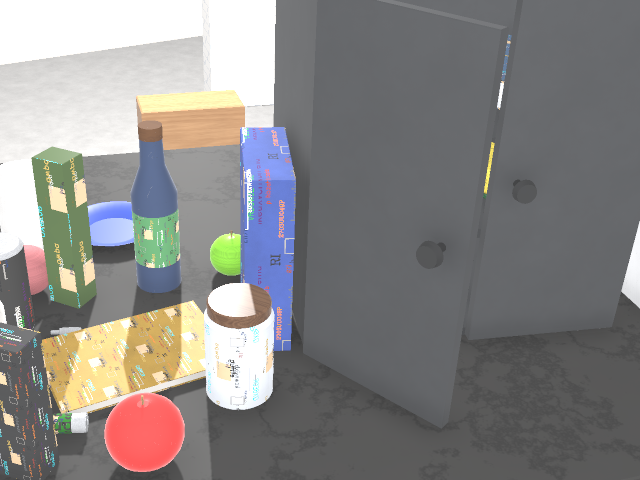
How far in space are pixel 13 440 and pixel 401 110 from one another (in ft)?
1.605

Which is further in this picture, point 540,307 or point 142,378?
point 540,307

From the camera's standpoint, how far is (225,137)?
2.415 metres

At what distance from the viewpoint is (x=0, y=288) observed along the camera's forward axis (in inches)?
38.91

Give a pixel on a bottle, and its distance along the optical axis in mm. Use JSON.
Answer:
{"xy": [155, 215], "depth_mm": 1080}

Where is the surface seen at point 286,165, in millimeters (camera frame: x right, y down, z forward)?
(-38, -85, 957)

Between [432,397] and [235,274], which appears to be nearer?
[432,397]

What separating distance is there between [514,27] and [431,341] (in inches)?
13.41

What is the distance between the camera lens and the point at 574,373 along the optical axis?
3.362 ft

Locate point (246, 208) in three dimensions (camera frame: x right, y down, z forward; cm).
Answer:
(-8.2, -3.5, 93.4)

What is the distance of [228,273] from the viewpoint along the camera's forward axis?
3.822 ft

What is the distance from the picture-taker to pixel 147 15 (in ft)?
14.331

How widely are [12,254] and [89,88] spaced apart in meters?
2.995

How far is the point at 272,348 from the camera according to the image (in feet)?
3.045

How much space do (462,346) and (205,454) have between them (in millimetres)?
362

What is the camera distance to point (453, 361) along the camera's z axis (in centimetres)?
88.3

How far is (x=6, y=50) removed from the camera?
402.8cm

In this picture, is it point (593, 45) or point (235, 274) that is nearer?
point (593, 45)

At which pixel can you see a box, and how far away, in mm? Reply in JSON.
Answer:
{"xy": [268, 221], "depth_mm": 946}
